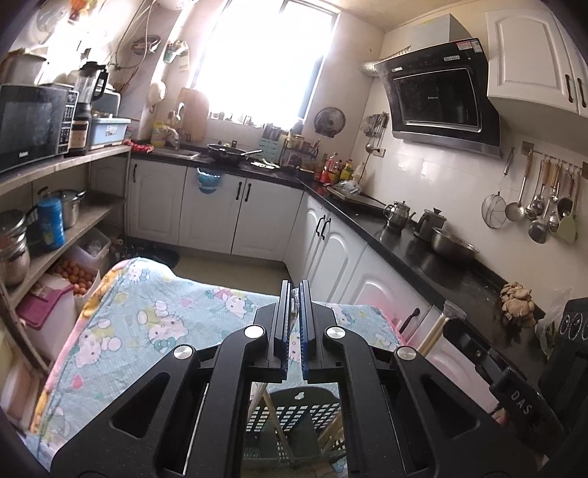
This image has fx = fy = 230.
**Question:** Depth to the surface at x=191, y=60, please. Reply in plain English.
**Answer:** Looking through the camera, the surface at x=191, y=60 is about 1.42 meters away.

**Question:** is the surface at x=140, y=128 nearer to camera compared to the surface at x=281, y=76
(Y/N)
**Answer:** Y

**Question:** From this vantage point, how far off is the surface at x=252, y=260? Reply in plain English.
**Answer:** The depth of the surface at x=252, y=260 is 1.77 meters.

